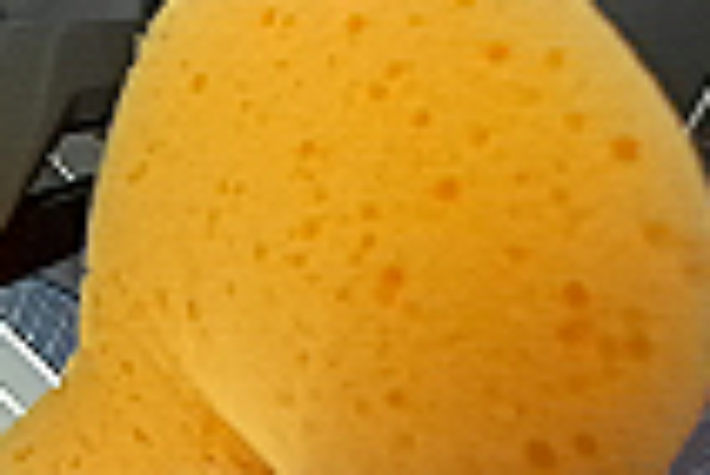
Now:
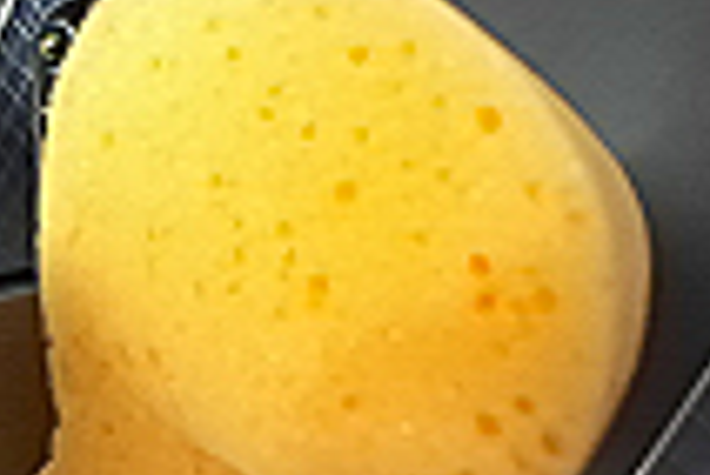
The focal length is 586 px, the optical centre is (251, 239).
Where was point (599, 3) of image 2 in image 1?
out of view
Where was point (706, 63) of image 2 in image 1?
out of view
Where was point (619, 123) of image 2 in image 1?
out of view
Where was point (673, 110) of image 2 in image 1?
out of view
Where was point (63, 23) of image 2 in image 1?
out of view
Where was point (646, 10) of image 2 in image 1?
out of view
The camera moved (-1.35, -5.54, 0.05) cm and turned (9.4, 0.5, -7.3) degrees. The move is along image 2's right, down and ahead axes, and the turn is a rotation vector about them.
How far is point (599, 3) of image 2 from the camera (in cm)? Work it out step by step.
Match in image 1: out of view, so can't triangulate
Depth: about 36.3 cm
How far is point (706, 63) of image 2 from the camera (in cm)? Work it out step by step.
Match in image 1: out of view, so can't triangulate
Depth: about 33.9 cm
